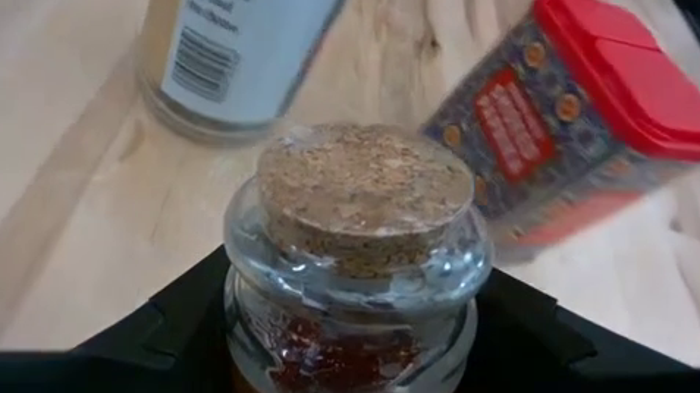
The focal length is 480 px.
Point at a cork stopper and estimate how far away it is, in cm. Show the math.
Position in the image: (366, 189)
Endpoints: (260, 200), (470, 200)
Size in pixels = 470 − 260 = 210 px
Actual size ≈ 3.0 cm
Depth = focal length × actual size ÷ size in pixels = 480 × 3.0 ÷ 210 = 6.9 cm
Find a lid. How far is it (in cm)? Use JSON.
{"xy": [652, 104], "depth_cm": 13.0}
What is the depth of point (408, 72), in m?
0.239
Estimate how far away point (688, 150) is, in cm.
13.1
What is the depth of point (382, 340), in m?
0.064
